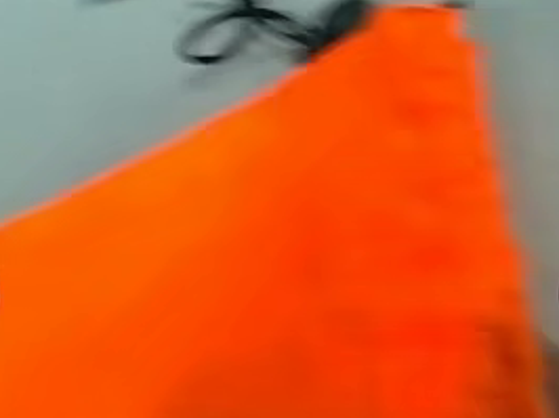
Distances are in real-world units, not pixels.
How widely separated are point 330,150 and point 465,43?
32 mm

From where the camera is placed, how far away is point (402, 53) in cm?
15.9

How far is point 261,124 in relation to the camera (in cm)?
16.7

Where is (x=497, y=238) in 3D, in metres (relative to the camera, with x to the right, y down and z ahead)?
(0.033, 0.005, 0.130)

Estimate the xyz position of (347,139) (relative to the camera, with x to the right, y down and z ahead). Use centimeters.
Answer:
(1.2, -1.2, 15.3)

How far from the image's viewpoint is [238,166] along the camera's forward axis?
0.163m

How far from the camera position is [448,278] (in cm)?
12.6

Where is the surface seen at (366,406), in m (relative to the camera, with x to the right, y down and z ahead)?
(0.012, 0.028, 0.118)

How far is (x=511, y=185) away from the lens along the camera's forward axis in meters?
0.142

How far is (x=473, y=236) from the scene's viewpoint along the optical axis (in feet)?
0.428

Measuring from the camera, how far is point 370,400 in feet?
0.389

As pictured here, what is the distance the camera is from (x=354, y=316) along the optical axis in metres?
0.129

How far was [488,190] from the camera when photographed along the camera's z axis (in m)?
0.136

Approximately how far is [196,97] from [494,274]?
107mm
